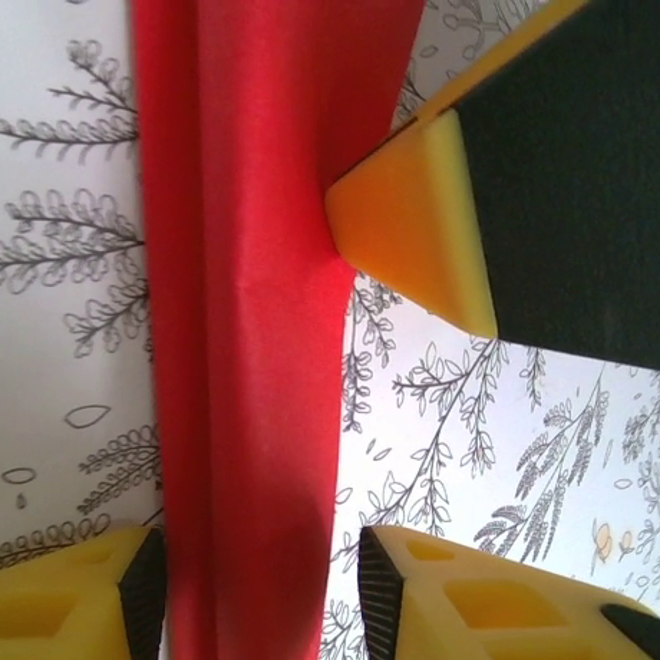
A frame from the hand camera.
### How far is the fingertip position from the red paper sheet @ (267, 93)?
Distance is 3 inches.

